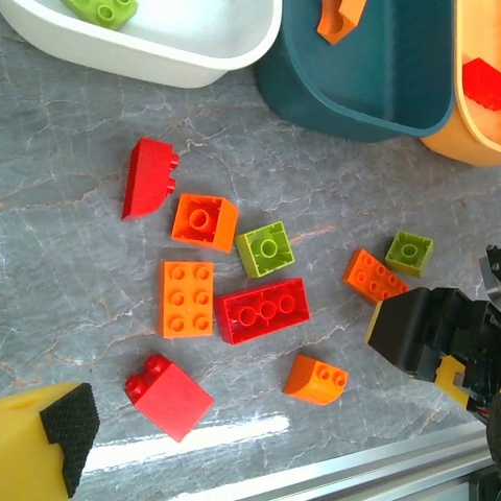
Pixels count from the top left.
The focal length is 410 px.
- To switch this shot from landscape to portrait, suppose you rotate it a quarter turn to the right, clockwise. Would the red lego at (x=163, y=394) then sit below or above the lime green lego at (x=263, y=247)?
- Above
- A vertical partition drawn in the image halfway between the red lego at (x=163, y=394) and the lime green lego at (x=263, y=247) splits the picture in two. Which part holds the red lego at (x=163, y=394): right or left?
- Left
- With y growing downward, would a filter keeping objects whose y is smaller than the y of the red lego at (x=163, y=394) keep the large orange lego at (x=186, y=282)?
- Yes
